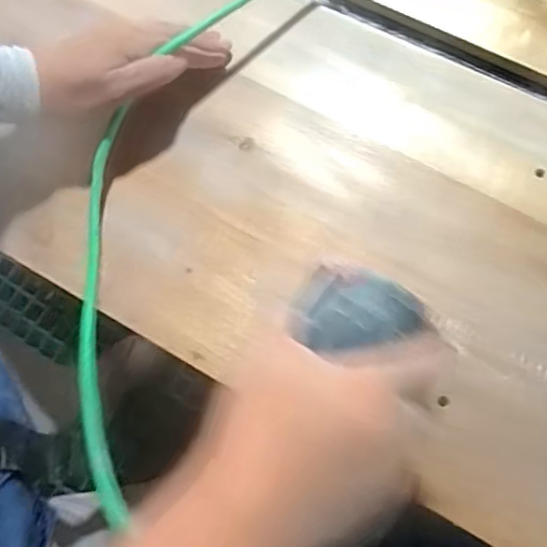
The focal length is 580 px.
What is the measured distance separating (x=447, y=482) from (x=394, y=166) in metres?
0.228

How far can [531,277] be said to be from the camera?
1.430ft

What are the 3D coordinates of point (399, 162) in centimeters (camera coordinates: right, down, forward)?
(10.5, -9.5, 46.3)

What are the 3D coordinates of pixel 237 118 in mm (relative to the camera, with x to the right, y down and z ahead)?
(-29, -137, 483)

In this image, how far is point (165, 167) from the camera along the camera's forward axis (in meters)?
0.484

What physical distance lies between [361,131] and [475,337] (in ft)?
0.609

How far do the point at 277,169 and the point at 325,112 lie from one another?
65mm

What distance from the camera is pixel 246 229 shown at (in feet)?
1.526

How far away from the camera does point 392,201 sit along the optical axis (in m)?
0.455

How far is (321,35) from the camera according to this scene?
19.17 inches

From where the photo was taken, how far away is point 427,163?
18.04 inches

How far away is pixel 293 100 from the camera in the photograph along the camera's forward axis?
1.580 feet

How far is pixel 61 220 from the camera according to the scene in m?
0.480

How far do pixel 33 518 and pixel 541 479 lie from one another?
1.101 feet

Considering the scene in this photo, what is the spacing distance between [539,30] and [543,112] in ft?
0.266

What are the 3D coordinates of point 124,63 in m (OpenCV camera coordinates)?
(-0.111, -0.162, 0.423)

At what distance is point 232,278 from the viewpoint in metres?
0.460
